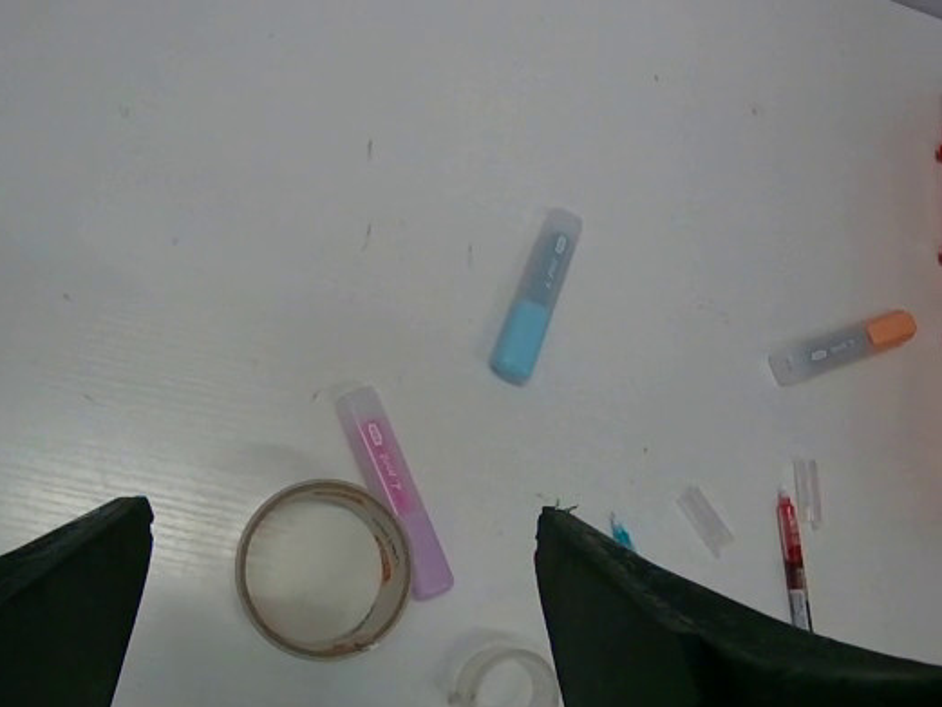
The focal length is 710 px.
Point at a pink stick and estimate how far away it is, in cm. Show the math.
Location: (395, 489)
Edges: (352, 392), (436, 595)
Size in the image = √((436 − 352)² + (595 − 392)²) = 220 px
Physical size ≈ 11.8 cm
Distance = focal length × physical size / size in the image = 710 × 11.8 / 220 = 38.1 cm
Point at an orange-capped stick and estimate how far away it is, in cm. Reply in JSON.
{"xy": [843, 346], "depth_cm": 47.0}
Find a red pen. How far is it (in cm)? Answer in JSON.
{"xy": [792, 561], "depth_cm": 44.0}
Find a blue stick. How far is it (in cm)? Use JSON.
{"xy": [536, 320], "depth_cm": 41.6}
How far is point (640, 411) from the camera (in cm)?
43.9
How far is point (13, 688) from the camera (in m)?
0.094
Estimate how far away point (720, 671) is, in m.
0.071
